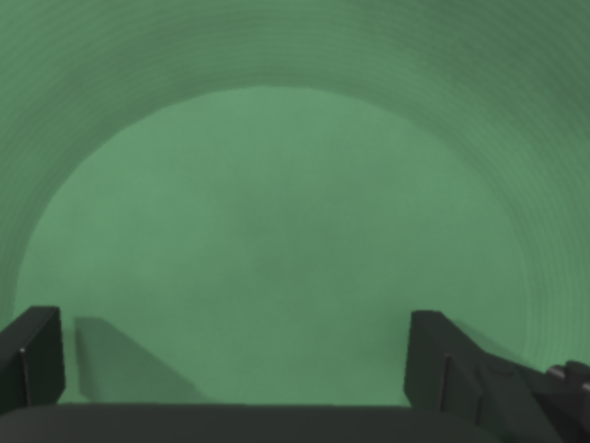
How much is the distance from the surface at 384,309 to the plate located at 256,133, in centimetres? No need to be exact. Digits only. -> 6
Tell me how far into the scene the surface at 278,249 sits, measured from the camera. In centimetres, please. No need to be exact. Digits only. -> 12
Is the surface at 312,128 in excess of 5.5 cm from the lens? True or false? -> True
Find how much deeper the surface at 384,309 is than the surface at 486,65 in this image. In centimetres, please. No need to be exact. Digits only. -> 2
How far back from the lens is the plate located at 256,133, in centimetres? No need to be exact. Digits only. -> 11
